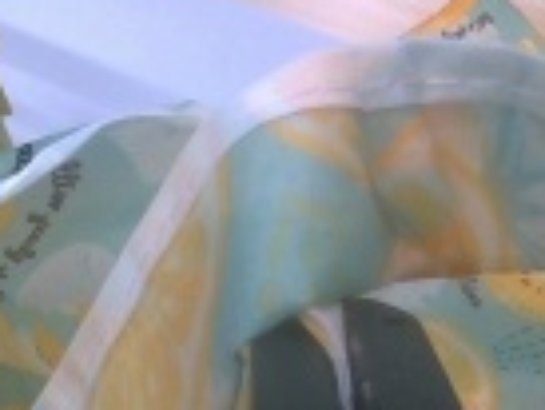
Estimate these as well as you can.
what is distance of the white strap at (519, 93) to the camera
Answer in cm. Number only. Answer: 11.5
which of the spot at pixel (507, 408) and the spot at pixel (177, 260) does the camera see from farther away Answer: spot at pixel (507, 408)
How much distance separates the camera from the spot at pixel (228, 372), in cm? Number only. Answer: 11.5
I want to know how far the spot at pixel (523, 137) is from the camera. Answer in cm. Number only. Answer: 11.9
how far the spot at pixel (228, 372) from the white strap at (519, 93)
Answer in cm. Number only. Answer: 5.3
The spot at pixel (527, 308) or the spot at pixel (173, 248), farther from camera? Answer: spot at pixel (527, 308)
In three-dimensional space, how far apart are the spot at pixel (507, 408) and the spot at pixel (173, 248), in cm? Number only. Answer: 17.2
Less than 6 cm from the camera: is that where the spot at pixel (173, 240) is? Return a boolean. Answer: false
